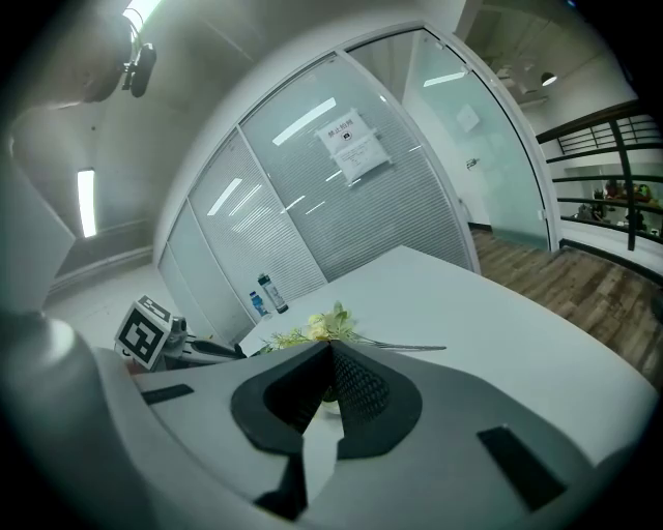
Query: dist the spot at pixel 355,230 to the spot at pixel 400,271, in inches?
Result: approx. 25.0 inches
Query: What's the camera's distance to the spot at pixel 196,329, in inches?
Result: approx. 95.5 inches
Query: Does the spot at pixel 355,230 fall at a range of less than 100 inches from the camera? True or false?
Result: true
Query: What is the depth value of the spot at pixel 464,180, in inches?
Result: approx. 65.0 inches
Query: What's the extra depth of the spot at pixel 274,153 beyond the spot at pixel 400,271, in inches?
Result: approx. 21.7 inches
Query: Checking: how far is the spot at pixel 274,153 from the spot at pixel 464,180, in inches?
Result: approx. 95.7 inches
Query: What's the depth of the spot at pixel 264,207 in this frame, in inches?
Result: approx. 49.0 inches
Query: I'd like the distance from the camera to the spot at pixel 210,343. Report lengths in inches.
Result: approx. 8.7 inches
